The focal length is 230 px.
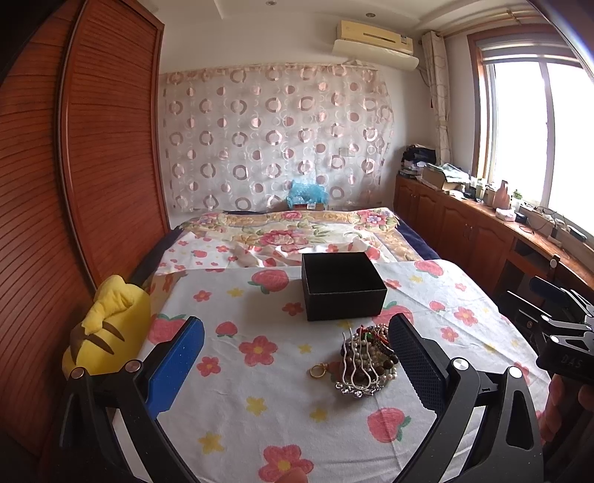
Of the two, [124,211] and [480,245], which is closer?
[124,211]

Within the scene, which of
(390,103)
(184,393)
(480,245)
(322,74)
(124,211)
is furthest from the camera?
(390,103)

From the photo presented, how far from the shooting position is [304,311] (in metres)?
0.38

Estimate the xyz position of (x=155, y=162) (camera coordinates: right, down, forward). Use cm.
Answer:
(-80.4, -51.5, 104.4)

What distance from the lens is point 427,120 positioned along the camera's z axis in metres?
1.91

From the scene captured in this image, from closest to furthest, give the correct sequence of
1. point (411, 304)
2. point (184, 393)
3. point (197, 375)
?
point (184, 393)
point (197, 375)
point (411, 304)

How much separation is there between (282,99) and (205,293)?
199.6 cm

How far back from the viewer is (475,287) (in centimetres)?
41.3

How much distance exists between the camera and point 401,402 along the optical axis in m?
0.22

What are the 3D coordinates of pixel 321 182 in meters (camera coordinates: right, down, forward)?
(0.247, -0.697, 2.180)

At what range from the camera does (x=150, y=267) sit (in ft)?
2.74

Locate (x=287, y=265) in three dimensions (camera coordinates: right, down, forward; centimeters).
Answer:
(-3.9, 5.4, 100.5)

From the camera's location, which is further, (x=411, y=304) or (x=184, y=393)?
(x=411, y=304)

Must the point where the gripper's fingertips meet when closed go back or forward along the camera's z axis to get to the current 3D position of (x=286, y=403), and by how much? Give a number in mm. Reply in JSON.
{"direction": "forward", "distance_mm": 100}

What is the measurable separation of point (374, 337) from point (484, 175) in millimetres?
2146

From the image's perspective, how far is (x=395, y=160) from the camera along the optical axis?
2110 millimetres

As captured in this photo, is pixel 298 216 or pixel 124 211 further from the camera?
pixel 298 216

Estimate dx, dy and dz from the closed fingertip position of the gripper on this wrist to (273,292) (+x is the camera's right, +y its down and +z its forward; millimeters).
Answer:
(-44, 40, 294)

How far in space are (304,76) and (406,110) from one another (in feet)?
3.63

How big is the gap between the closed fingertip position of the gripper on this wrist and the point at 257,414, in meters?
0.18

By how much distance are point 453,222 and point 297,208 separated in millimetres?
1349

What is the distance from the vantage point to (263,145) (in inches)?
76.69

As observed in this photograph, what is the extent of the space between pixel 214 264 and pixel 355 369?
0.86 meters

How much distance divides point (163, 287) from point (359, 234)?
3.585ft

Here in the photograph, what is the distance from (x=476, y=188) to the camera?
143.1 cm

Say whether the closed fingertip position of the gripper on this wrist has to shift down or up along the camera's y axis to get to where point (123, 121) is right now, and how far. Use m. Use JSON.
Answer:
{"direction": "up", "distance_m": 0.624}

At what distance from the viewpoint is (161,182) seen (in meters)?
1.15
